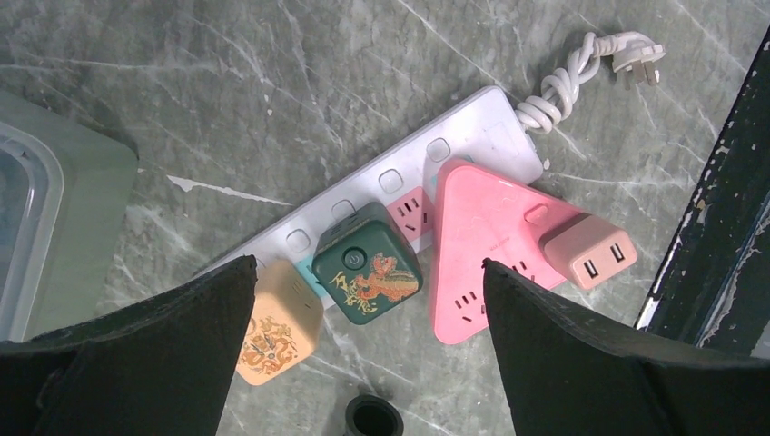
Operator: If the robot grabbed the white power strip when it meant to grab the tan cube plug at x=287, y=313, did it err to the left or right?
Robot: right
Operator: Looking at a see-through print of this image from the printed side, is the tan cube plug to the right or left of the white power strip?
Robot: left
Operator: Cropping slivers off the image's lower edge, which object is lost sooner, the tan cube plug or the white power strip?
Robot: the tan cube plug
